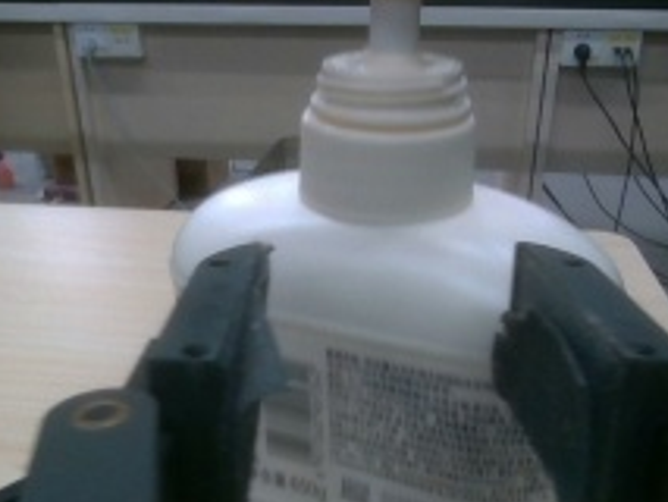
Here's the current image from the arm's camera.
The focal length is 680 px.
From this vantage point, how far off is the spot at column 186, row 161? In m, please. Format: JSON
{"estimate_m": 2.002}
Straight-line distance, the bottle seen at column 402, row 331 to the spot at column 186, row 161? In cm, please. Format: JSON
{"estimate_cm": 194.8}
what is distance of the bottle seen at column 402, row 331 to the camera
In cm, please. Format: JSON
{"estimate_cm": 12.5}
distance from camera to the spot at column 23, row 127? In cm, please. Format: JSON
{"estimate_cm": 187.8}
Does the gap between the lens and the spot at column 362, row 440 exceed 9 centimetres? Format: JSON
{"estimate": true}
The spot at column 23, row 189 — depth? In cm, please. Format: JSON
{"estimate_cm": 251.5}
